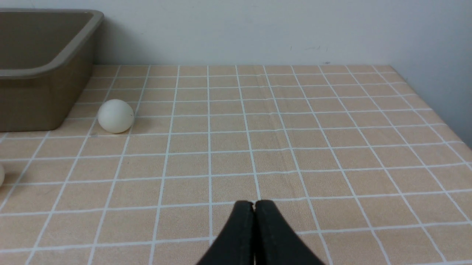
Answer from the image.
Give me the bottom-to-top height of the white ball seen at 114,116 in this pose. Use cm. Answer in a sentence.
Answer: It's 3.8 cm tall.
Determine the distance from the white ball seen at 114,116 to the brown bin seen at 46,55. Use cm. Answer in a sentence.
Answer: My estimate is 23.6 cm.
